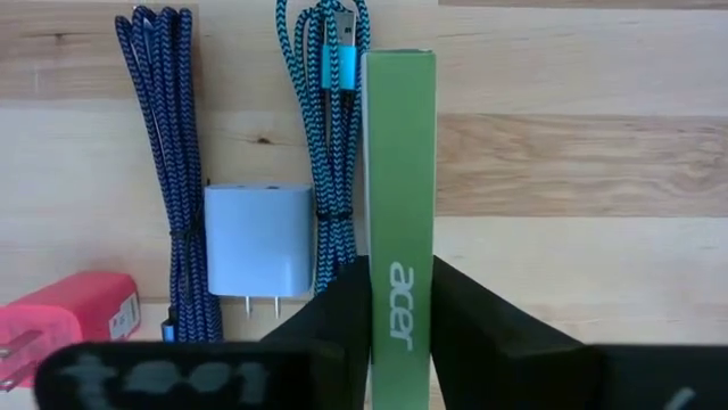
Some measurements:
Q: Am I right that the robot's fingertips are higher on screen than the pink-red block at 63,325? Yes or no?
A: Yes.
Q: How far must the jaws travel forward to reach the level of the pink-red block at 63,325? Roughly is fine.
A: About 2 cm along the axis.
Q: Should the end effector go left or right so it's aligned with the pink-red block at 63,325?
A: Pretty sure it's left.
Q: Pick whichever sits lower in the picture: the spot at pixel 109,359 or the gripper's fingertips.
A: The spot at pixel 109,359 is lower in the picture.
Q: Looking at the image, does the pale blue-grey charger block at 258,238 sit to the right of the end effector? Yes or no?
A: no
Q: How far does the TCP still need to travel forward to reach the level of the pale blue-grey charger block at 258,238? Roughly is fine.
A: The pale blue-grey charger block at 258,238: 3 cm.
